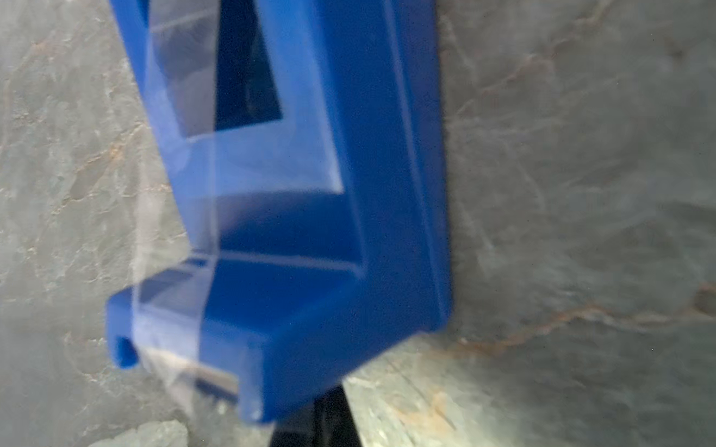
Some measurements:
Q1. What's the distance from my viewpoint to the spot at [117, 74]?
A1. Approx. 6.6 in

Q2. How far is the spot at [131, 148] beyond the spot at [686, 79] as seen from the camera?
A2. Approx. 3.4 in

Q3. i need the depth for the spot at [563, 60]
A3. Approx. 3.4 in

Q4. What's the camera's distance to the spot at [633, 164]?
A4. Approx. 3.4 in

Q5. How far away from the viewer does the spot at [464, 290] sit?
A5. Approx. 4.1 in

Q6. Can you tell how far the spot at [615, 443] is from the camera?
A6. Approx. 3.7 in

